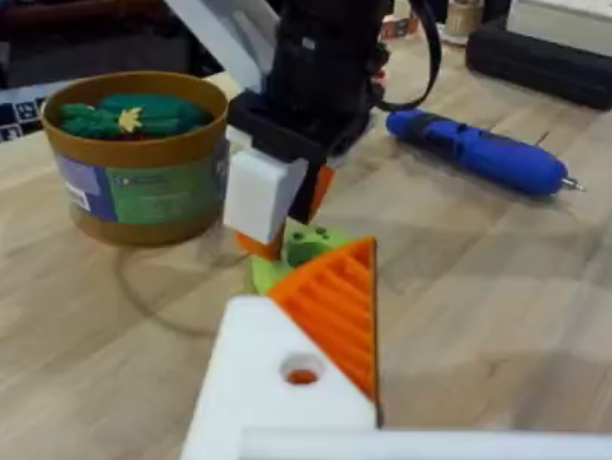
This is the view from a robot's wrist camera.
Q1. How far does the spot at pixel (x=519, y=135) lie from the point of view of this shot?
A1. 0.650 metres.

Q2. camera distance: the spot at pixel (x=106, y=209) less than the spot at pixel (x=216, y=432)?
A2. No.

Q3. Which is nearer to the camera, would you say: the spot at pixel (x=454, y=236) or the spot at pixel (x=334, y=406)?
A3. The spot at pixel (x=334, y=406).

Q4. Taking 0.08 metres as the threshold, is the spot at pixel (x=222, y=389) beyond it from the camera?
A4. Yes.

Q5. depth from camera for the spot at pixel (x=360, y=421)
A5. 0.120 metres.

